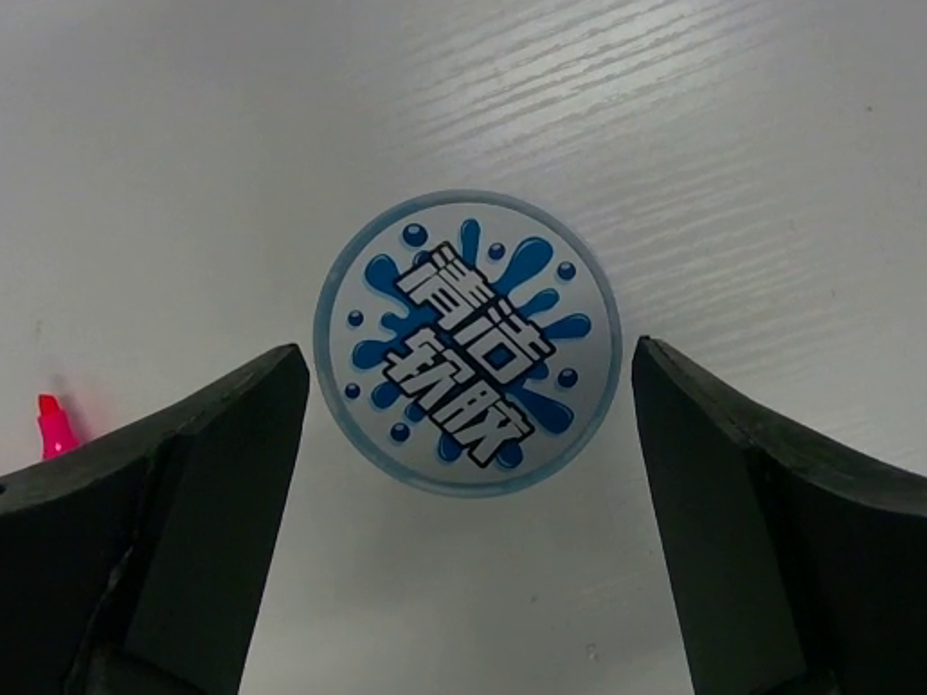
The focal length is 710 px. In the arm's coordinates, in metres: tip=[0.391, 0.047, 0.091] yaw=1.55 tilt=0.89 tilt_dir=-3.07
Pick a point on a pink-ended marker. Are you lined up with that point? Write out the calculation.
Pink-ended marker: at (60, 429)
Where the gripper would land if lowered straight down: (467, 360)
Offset right in the image ≈ -0.138 m
Offset up in the image ≈ -0.029 m
Image right, in the arm's axes = (cos(yaw), sin(yaw)) = (cos(1.55), sin(1.55)) = (0.021, 1.000)
Image up, in the arm's axes = (-sin(yaw), cos(yaw)) = (-1.000, 0.021)
Move = offset right × image right + offset up × image up = -0.138 × (0.021, 1.000) + (-0.029) × (-1.000, 0.021) = (0.026, -0.139) m
Goal = tip + move = (0.391, 0.047) + (0.026, -0.139) = (0.417, -0.092) m
Distance to move = √(0.026² + (-0.139)²) = 0.141 m
Lined up (within 0.02 m)? 0.141 ≥ 0.02, so no
